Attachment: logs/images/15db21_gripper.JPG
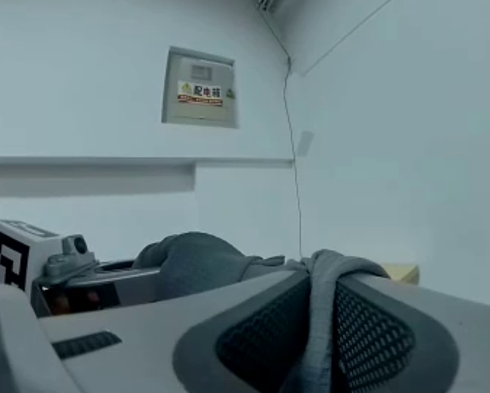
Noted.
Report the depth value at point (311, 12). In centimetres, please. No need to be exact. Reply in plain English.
From the viewpoint of this photo, point (311, 12) is 132 centimeters away.
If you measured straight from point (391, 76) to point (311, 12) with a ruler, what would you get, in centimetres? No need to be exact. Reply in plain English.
As the crow flies, point (391, 76) to point (311, 12) is 103 centimeters.
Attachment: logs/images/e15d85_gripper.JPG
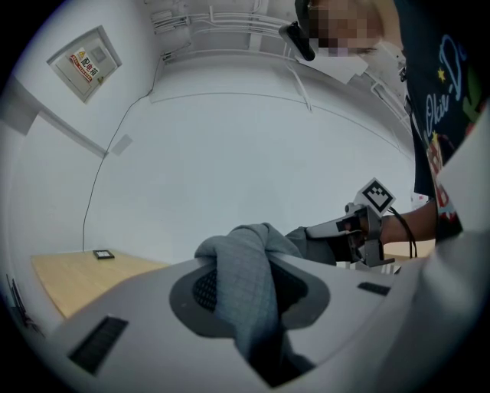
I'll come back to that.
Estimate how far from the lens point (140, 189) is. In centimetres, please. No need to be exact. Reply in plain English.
The camera depth at point (140, 189) is 64 centimeters.
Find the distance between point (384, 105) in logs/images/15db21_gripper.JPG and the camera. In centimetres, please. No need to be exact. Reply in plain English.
The camera is separated from point (384, 105) in logs/images/15db21_gripper.JPG by 90 centimeters.
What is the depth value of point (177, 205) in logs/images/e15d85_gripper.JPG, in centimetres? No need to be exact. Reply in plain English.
Point (177, 205) in logs/images/e15d85_gripper.JPG is at a depth of 65 centimeters.
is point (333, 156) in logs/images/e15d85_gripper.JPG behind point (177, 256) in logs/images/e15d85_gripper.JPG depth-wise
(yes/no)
yes
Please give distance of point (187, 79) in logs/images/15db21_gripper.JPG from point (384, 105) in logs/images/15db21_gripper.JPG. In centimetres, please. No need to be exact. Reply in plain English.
A string stretched from point (187, 79) in logs/images/15db21_gripper.JPG to point (384, 105) in logs/images/15db21_gripper.JPG would measure 122 centimeters.
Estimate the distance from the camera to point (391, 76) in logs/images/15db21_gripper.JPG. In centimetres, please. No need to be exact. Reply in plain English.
Point (391, 76) in logs/images/15db21_gripper.JPG is at a depth of 83 centimeters.
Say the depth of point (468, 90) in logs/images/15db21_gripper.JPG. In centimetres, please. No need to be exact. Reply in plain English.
The estimated depth of point (468, 90) in logs/images/15db21_gripper.JPG from the camera is 50 centimeters.
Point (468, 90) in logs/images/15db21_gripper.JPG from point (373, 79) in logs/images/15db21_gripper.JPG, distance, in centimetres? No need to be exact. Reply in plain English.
The actual distance between point (468, 90) in logs/images/15db21_gripper.JPG and point (373, 79) in logs/images/15db21_gripper.JPG is close to 54 centimeters.
